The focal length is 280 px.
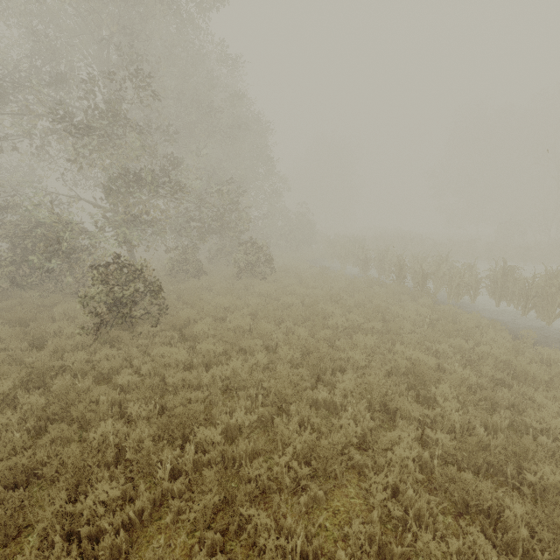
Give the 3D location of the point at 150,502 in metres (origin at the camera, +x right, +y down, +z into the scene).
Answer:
(-1.68, 2.89, 3.64)

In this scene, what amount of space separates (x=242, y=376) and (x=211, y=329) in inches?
96.3

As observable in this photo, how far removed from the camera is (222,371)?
6406mm

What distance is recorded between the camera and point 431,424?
5133 mm

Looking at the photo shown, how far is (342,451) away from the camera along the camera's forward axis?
14.4 feet

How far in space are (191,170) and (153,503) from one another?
13467mm

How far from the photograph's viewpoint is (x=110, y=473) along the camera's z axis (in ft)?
12.8

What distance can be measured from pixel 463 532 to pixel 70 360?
7926 millimetres

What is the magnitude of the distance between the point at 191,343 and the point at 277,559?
18.7ft

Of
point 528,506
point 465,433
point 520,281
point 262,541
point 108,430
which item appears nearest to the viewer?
point 262,541

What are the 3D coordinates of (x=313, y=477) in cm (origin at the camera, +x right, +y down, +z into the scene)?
(49, 290, 411)

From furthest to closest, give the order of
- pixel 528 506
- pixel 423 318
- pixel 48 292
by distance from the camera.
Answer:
pixel 48 292
pixel 423 318
pixel 528 506

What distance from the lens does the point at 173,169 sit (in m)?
12.2

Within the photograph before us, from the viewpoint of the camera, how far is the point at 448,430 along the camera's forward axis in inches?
191

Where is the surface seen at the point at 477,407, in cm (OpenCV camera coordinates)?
(360, 232, 511)

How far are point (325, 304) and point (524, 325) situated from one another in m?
6.95

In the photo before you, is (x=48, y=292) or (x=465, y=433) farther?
(x=48, y=292)

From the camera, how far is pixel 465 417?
4.69m

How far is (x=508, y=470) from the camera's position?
3865 millimetres

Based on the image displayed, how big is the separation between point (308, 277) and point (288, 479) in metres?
11.2

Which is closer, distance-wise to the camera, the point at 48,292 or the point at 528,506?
the point at 528,506

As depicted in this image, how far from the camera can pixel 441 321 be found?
9.28m

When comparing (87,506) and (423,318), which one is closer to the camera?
(87,506)
